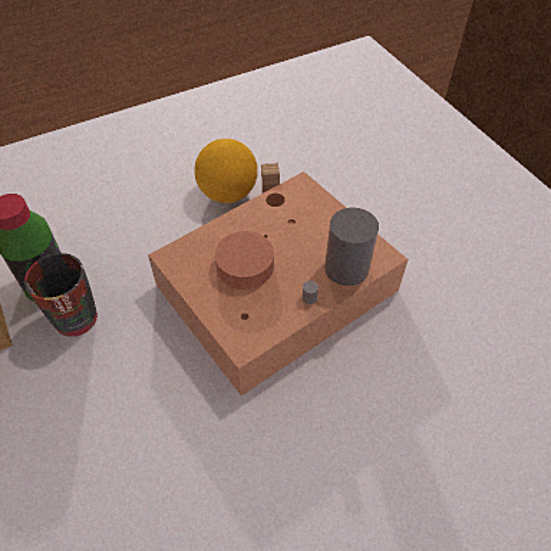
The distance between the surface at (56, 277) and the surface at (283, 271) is 20.4 centimetres.
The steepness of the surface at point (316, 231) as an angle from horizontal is 0 degrees.
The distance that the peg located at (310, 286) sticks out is 1.5 centimetres.
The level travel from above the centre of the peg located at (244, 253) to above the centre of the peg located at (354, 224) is 8.8 centimetres.
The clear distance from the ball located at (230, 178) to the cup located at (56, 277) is 15.4 centimetres.
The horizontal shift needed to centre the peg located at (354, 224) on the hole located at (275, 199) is 10.3 centimetres.
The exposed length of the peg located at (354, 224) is 5.5 centimetres.
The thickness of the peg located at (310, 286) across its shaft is 1.2 centimetres.
